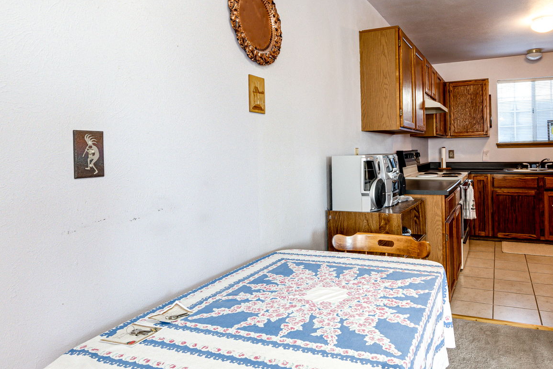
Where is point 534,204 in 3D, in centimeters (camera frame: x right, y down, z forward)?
(331, 26, 416)

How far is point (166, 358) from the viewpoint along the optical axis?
3.08 feet

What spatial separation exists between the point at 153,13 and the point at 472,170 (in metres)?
5.03

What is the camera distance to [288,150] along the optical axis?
2.04m

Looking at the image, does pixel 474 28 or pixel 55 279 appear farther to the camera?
pixel 474 28

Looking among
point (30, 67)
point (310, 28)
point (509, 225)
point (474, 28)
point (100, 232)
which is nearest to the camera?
point (30, 67)

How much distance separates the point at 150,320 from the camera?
1146 millimetres

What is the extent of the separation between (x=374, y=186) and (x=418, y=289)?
1.16m

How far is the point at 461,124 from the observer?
16.1ft

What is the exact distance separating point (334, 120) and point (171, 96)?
1396 millimetres

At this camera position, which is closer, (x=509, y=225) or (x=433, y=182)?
(x=433, y=182)

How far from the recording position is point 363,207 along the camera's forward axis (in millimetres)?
2264

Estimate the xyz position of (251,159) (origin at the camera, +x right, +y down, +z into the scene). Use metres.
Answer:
(-0.10, -0.13, 1.77)

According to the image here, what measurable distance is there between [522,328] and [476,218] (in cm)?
221

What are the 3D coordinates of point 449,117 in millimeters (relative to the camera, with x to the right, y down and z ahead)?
(2622, -1006, 5004)

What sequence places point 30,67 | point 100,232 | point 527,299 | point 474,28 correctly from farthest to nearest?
point 474,28
point 527,299
point 100,232
point 30,67

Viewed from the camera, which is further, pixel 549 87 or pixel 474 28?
pixel 549 87

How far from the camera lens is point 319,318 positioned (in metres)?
1.04

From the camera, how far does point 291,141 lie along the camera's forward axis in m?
2.06

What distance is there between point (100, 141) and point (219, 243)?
0.64 m

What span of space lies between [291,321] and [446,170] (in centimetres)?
473

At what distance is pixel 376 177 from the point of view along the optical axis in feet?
7.58

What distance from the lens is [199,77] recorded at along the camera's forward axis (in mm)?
1487
